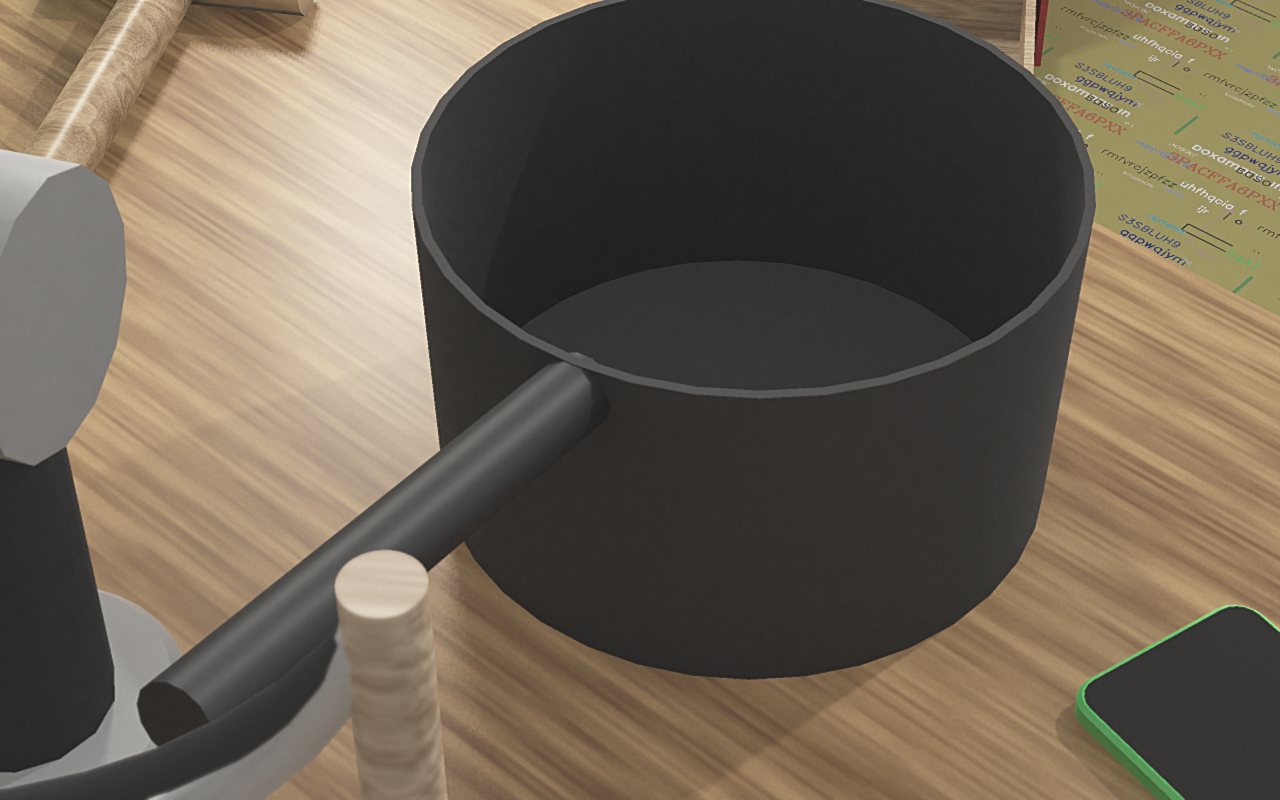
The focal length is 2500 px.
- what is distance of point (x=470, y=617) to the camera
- About 758 mm.
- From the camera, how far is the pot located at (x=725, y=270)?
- Estimated at 873 mm.
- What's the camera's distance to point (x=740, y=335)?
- It's roughly 848 mm from the lens.
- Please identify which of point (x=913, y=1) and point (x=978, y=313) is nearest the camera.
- Point (x=978, y=313) is in front.
